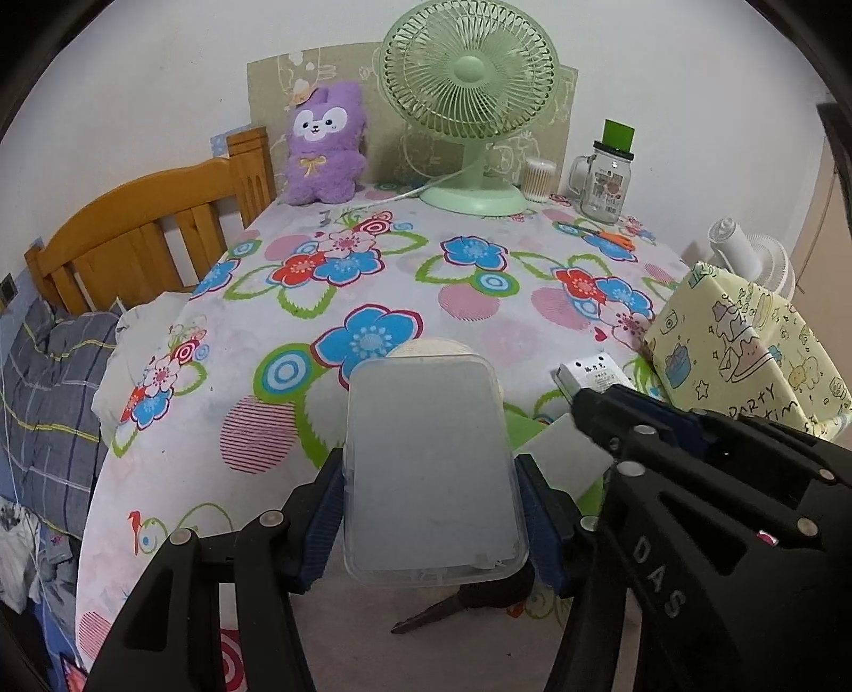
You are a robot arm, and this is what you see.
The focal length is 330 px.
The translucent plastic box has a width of 5.5 centimetres.
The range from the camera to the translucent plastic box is 9.6 centimetres.
